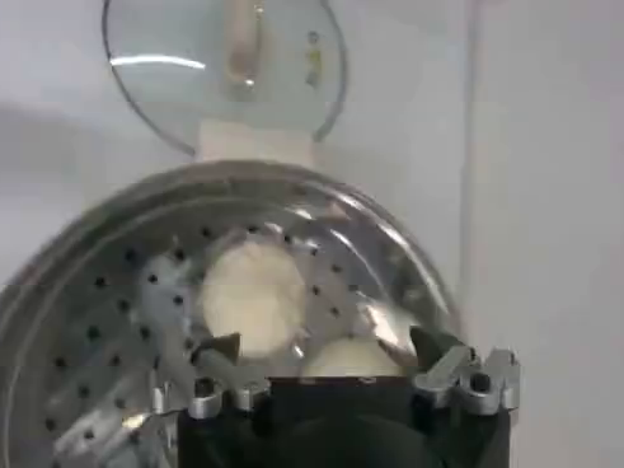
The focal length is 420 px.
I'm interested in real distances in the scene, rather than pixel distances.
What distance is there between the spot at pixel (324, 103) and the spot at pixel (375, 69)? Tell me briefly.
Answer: About 95 millimetres apart.
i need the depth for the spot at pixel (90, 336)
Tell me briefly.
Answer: Approximately 262 millimetres.
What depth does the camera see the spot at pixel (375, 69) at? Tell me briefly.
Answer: About 548 millimetres from the camera.
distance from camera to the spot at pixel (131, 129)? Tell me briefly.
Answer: Depth: 432 millimetres.
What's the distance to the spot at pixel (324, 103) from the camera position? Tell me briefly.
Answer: 513 millimetres or so.
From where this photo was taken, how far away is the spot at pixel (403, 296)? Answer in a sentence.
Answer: It's 293 millimetres away.
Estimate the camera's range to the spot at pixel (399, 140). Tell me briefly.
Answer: Around 542 millimetres.
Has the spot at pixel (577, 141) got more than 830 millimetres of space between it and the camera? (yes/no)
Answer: no
